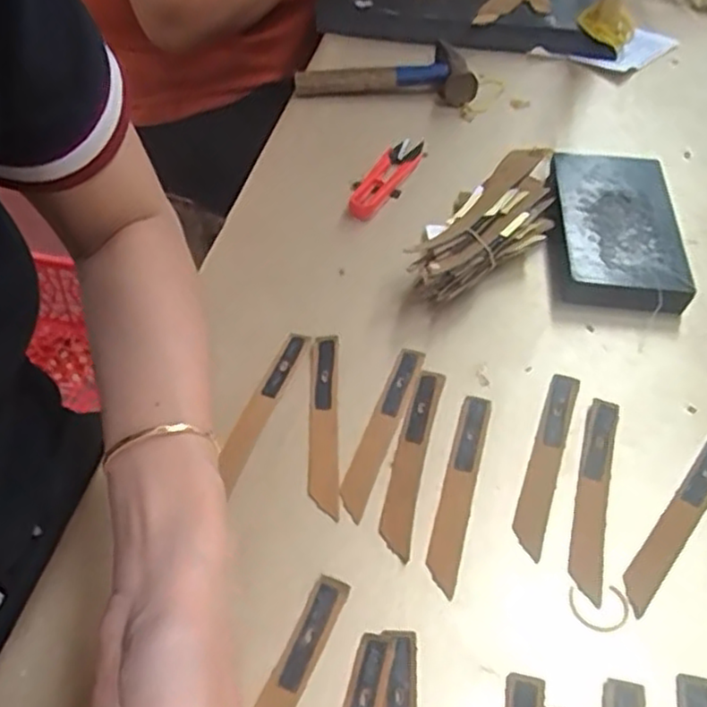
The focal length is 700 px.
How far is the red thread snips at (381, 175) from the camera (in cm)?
57.4
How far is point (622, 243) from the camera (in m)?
0.51
